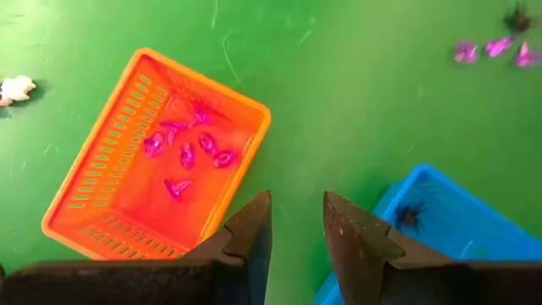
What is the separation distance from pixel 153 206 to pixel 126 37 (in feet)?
0.535

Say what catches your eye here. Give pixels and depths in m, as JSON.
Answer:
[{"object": "black spider", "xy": [411, 215], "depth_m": 0.243}, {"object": "orange tray", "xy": [94, 179], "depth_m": 0.214}, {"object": "blue tray", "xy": [474, 221], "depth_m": 0.211}]

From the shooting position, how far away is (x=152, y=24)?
0.859ft

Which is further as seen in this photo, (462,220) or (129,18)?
(129,18)

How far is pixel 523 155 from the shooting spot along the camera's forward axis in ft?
0.831

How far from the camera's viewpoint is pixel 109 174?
227 millimetres

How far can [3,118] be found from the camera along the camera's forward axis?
25.6 centimetres

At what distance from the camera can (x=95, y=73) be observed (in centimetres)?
25.9

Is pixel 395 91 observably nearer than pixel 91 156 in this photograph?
No

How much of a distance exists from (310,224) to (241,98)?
12.8 cm

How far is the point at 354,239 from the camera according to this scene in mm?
75

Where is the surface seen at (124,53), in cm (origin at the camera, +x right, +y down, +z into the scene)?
(-14.3, -9.7, 26.0)

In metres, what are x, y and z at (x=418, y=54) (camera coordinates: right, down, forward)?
(0.139, -0.096, 0.259)

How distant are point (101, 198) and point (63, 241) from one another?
1.86 inches

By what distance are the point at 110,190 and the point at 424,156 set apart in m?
0.285

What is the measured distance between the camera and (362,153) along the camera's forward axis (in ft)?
0.832

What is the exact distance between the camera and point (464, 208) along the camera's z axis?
0.672ft

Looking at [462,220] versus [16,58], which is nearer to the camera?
[462,220]
